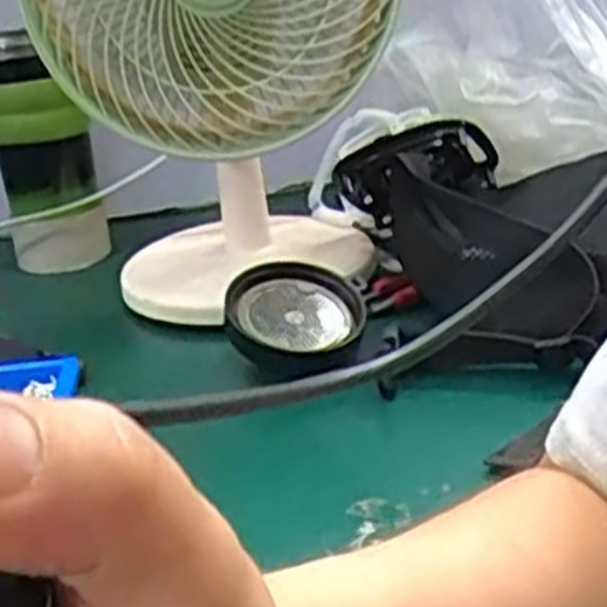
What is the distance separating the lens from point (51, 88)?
2.481 feet

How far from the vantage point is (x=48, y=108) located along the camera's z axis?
769mm

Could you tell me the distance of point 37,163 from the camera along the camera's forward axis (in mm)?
794

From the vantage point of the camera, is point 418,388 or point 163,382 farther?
point 163,382

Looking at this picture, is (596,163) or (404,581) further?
(596,163)

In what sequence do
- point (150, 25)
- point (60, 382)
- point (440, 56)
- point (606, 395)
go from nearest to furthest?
1. point (606, 395)
2. point (60, 382)
3. point (150, 25)
4. point (440, 56)

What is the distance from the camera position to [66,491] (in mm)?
113

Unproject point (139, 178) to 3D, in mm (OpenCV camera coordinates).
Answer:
(-130, -98, 768)

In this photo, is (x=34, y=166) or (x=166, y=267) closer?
(x=166, y=267)

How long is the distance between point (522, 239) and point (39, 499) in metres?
0.54

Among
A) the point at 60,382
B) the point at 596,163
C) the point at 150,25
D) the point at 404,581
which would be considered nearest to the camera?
the point at 404,581

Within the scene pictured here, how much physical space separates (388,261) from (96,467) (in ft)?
2.08

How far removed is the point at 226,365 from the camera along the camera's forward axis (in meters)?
0.63

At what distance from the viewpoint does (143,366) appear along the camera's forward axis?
0.64 meters

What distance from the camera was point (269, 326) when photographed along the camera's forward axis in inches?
23.84

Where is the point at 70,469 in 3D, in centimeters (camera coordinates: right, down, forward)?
(-2.7, 1.9, 11.4)

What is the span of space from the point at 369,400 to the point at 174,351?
16.8 cm

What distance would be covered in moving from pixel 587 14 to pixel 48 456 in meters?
0.68

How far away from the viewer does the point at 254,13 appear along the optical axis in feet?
1.92

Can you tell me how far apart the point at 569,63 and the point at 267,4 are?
25.4 centimetres

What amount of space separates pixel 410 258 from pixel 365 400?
6.28 inches

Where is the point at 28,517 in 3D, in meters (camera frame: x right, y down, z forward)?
(-0.031, 0.024, 0.110)

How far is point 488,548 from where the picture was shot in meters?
0.27
